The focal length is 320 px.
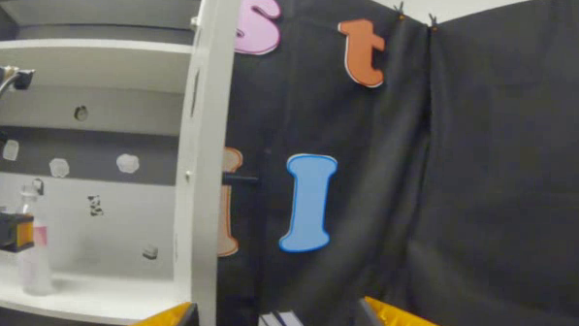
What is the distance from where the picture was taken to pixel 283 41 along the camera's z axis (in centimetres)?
83.4

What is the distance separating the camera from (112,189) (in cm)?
58.1

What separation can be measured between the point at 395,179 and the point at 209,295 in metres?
0.84

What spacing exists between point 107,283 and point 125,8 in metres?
0.64

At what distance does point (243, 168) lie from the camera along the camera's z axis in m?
0.79

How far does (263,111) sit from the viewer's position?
0.81 metres

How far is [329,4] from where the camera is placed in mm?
905

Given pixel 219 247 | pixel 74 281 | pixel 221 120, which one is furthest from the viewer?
pixel 219 247

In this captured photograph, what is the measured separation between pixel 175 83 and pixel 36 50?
0.961ft

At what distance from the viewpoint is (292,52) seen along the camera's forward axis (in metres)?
0.84

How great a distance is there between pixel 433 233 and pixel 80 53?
1.04 m

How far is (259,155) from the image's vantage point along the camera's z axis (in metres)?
0.81

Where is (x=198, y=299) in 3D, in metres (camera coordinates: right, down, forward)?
(-0.056, 0.096, 0.169)

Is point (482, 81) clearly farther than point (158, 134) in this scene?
Yes

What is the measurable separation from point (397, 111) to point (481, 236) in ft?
1.68

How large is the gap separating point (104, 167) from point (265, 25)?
60.7 centimetres

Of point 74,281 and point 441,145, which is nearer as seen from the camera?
point 74,281

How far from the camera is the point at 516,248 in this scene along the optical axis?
0.64 meters

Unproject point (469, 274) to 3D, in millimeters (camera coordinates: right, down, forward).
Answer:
(533, 357, 741)

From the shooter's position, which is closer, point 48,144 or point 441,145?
point 48,144

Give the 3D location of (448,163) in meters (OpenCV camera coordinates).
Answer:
(0.505, -0.003, 0.891)

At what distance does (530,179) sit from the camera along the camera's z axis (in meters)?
0.66

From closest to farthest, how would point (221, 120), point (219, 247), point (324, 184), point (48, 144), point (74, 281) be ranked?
1. point (221, 120)
2. point (74, 281)
3. point (48, 144)
4. point (219, 247)
5. point (324, 184)
